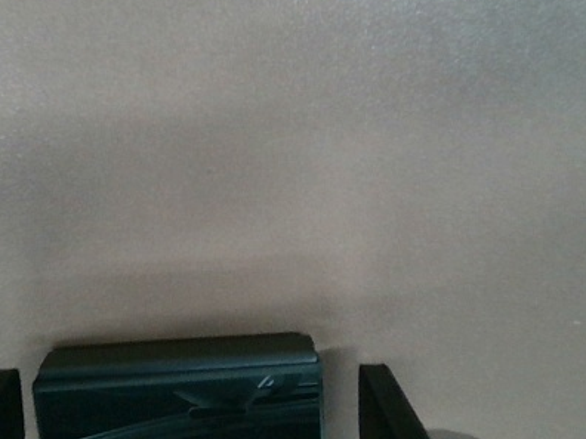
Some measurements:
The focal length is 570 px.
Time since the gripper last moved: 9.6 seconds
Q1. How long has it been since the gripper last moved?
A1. 9.6 seconds

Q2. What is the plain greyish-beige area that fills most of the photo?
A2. A smooth, plain surface

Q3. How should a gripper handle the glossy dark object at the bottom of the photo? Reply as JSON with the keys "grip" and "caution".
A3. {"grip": "close gently on its two opposite sides", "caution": "the shiny surface may be slippery or scratch easily"}

Q4. Distance of the spot seen at (178, 427) from the lens?
A4. 14.2 centimeters

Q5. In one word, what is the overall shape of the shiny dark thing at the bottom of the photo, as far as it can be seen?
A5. Rectangular

